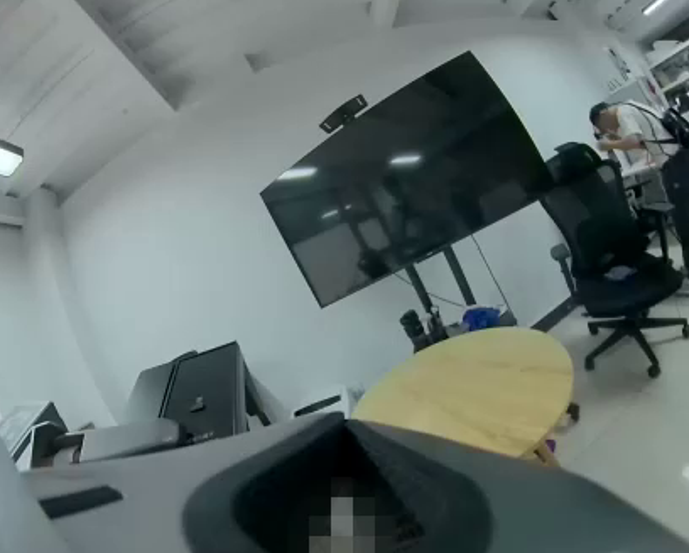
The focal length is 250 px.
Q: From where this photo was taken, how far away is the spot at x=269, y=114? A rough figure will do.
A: I'd estimate 5 feet.
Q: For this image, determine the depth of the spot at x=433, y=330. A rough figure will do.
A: It's 3 feet away.
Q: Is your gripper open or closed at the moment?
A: Can't tell from this view
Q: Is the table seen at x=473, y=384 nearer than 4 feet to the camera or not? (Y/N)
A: Y
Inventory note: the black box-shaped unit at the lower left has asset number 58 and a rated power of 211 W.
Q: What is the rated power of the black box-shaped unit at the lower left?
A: 211 W
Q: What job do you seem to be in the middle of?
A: No clear task can be seen, as nothing in view is being handled by the gripper.
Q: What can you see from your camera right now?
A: A tilted view of a white-walled room with a large dark screen on a stand, a round wooden-topped table, a black office chair and a person in a white top at the right.
